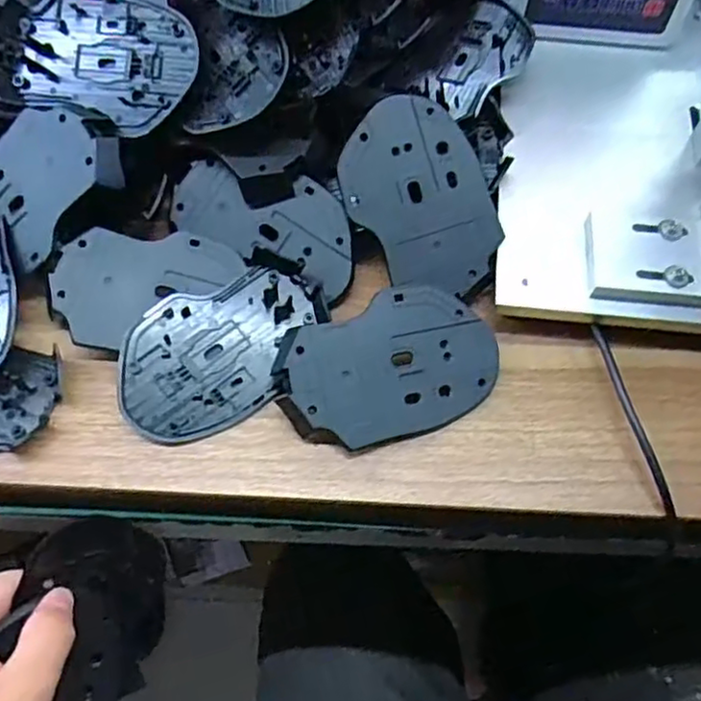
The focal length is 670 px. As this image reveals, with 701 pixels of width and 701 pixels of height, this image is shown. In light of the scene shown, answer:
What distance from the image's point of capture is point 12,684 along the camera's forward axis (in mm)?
294

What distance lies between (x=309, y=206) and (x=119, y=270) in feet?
0.359

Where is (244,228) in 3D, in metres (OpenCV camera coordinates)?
(-0.060, -0.069, 0.377)

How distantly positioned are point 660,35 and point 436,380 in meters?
0.275

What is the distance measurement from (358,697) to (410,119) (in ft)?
1.337

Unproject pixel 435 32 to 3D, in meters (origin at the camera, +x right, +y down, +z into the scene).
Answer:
(0.053, -0.199, 0.419)

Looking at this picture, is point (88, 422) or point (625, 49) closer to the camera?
point (88, 422)

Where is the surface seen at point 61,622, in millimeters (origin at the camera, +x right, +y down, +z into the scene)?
(-137, 129, 319)

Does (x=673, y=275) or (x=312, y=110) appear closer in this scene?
(x=673, y=275)

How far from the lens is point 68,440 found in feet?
1.127

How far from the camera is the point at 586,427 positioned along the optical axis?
34.7 centimetres

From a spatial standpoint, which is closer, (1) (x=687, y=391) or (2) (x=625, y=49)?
(1) (x=687, y=391)

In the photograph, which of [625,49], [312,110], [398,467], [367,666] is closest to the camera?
[398,467]

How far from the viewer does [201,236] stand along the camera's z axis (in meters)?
0.375

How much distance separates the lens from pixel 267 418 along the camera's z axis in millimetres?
351

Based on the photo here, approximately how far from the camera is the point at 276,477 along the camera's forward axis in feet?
1.096

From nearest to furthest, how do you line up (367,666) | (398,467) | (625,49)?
1. (398,467)
2. (625,49)
3. (367,666)

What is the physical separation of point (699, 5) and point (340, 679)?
542mm

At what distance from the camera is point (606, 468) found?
0.337 metres

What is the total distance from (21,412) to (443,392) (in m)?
0.217

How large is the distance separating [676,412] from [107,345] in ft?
0.979

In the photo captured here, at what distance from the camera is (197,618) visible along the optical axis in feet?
3.332

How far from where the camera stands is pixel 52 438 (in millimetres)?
343
